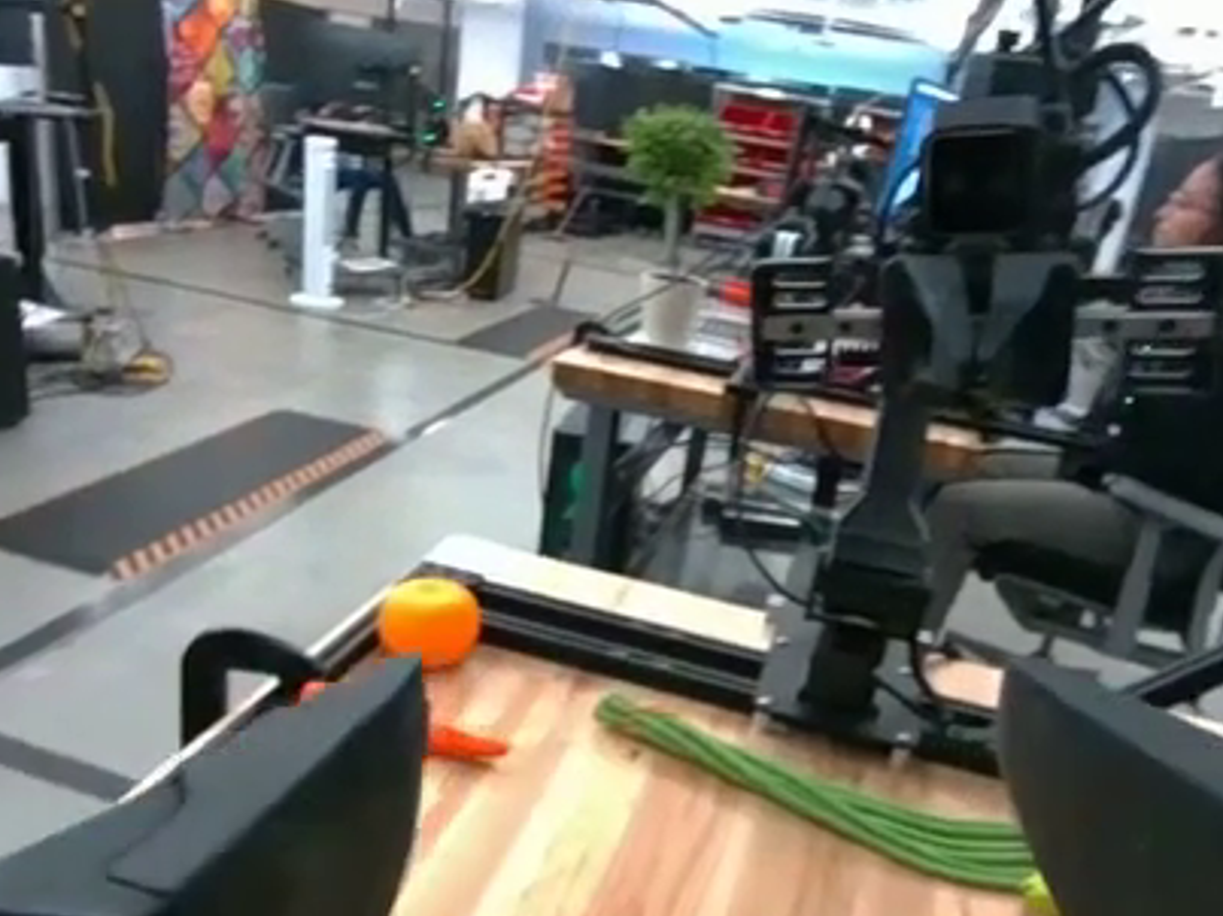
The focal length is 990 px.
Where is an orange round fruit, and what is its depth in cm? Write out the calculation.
Pixel: (429, 614)
Edge pixels: (381, 616), (478, 630)
Apparent size = sqrt((478 - 381)^2 + (630 - 616)^2) = 98 px
Physical size ≈ 7.4 cm
Distance = focal length * physical size / apparent size = 990 * 7.4 / 98 = 74.8 cm
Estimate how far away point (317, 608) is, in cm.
252.4
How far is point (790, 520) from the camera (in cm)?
286.6
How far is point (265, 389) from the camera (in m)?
4.03
